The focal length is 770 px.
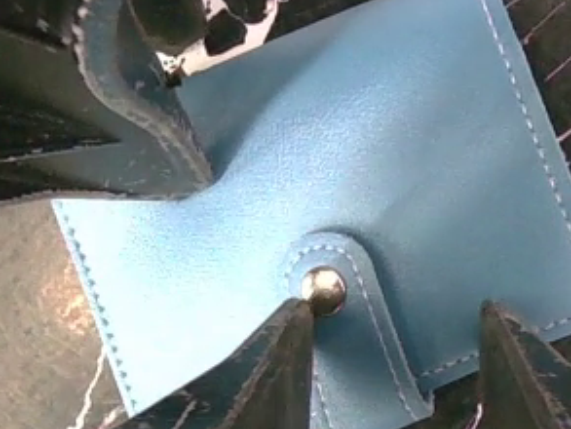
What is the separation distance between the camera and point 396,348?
0.147 m

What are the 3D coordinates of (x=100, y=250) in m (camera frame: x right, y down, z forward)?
(-0.039, 0.008, 0.173)

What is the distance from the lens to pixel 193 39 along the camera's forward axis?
17.5 centimetres

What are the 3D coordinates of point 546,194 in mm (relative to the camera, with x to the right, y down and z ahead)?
(52, -4, 146)

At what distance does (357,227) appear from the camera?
15.4 centimetres

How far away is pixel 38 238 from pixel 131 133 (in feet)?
0.242

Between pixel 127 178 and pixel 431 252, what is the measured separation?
2.33 inches

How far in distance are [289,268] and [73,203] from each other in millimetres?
54

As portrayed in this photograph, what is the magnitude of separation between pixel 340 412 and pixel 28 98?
8.1 centimetres

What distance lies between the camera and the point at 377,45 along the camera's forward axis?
15.5 centimetres

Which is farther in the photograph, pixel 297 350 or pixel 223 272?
pixel 223 272

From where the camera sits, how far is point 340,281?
0.495 ft

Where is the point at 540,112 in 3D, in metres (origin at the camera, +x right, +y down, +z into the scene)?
(0.051, -0.021, 0.149)

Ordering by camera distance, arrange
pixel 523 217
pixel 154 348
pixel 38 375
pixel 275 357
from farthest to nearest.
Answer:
1. pixel 38 375
2. pixel 154 348
3. pixel 523 217
4. pixel 275 357

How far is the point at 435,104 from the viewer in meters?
0.151

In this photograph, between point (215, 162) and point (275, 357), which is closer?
point (275, 357)

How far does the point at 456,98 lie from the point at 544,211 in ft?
0.093

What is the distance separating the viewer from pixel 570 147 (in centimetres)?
15.3

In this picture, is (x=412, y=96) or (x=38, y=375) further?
(x=38, y=375)

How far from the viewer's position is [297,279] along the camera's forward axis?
0.506 feet

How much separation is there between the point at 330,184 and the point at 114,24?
84 mm

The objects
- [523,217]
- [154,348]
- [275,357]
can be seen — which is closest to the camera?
[275,357]

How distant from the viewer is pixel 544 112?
14.9cm
